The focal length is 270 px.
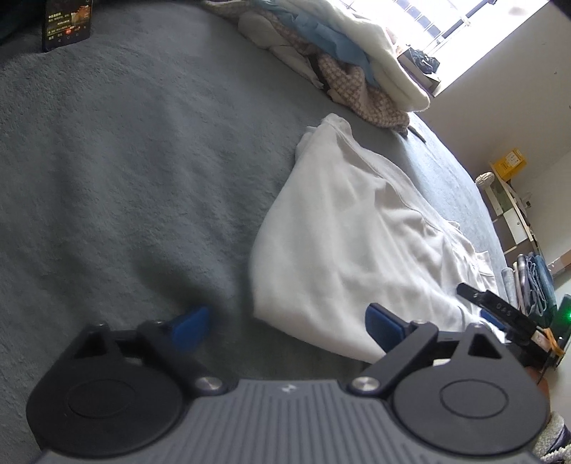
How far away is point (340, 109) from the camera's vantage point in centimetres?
42.4

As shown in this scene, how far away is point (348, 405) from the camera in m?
0.050

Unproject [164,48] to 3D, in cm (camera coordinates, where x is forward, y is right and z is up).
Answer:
(24.3, -15.8, 25.3)

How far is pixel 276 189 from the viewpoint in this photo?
0.226 metres

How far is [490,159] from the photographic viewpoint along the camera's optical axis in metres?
1.604

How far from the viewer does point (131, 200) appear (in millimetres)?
151

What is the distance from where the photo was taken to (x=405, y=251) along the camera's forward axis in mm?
279

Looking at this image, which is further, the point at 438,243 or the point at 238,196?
the point at 438,243

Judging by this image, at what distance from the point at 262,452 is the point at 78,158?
19.9cm

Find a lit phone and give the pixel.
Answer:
[67,23]

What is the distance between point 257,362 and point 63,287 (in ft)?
0.406

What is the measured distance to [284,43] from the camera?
0.395 m

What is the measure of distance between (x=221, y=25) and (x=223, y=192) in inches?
16.80

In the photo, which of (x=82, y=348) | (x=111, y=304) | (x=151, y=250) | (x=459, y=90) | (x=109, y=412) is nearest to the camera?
(x=109, y=412)

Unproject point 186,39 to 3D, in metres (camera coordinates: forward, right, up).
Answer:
(0.279, -0.147, 0.299)

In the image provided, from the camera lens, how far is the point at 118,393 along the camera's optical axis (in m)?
0.046

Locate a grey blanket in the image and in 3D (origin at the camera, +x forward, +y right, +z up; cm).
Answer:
[135, 171], at (16.0, -10.7, 5.2)

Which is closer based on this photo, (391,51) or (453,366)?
(453,366)

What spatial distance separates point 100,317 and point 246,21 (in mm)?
541
